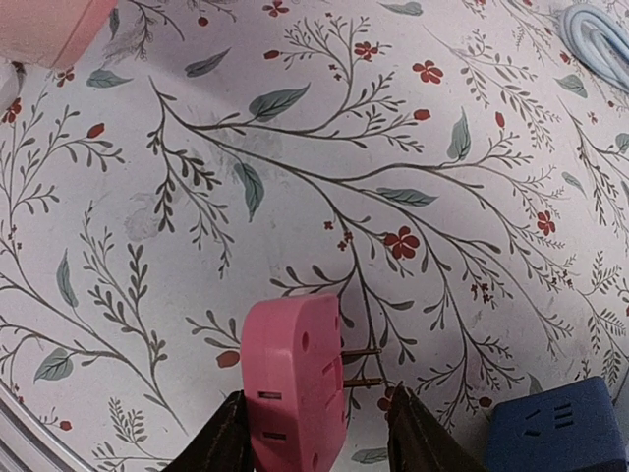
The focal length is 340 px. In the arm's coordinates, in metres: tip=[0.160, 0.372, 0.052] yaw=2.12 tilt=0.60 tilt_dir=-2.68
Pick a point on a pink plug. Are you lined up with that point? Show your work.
Pink plug: pixel (293, 393)
Going straight down, the gripper lands at: (320, 405)
Gap right in the image: about -0.008 m
Gap up in the image: about 0.008 m
Image right, in the arm's axes = (cos(yaw), sin(yaw)) = (cos(2.12), sin(2.12)) = (-0.522, 0.853)
Image up, in the arm's axes = (-sin(yaw), cos(yaw)) = (-0.853, -0.522)
Move = gap right * image right + gap up * image up = -0.008 * (-0.522, 0.853) + 0.008 * (-0.853, -0.522) = (-0.003, -0.011) m
Target = tip + move = (0.160, 0.372) + (-0.003, -0.011) = (0.157, 0.361) m
Length of the move = sqrt((-0.003)^2 + (-0.011)^2) = 0.011 m
Lined up (within 0.02 m)? 0.011 < 0.02, so yes
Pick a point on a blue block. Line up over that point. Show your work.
Blue block: pixel (550, 428)
Going straight down, the gripper lands at: (320, 405)
Gap right in the image: about 0.093 m
Gap up in the image: about -0.028 m
Image right, in the arm's axes = (cos(yaw), sin(yaw)) = (cos(2.12), sin(2.12)) = (-0.522, 0.853)
Image up, in the arm's axes = (-sin(yaw), cos(yaw)) = (-0.853, -0.522)
Move = gap right * image right + gap up * image up = 0.093 * (-0.522, 0.853) + (-0.028) * (-0.853, -0.522) = (-0.025, 0.094) m
Target = tip + move = (0.160, 0.372) + (-0.025, 0.094) = (0.135, 0.466) m
Length of the move = sqrt((-0.025)^2 + 0.094^2) = 0.097 m
Already lined up (within 0.02 m)? 0.097 >= 0.02, so no
